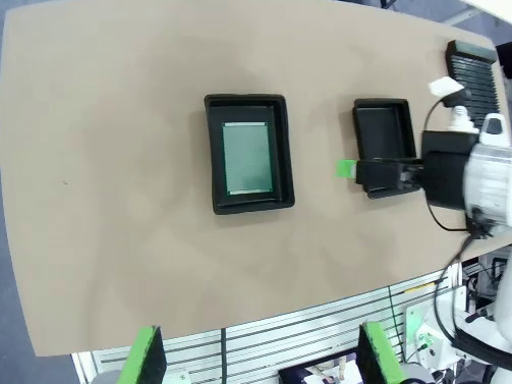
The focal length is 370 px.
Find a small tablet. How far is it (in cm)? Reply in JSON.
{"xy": [247, 123], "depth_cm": 60.2}
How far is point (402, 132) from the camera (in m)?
0.706
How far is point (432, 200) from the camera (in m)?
0.396
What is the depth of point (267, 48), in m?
0.606
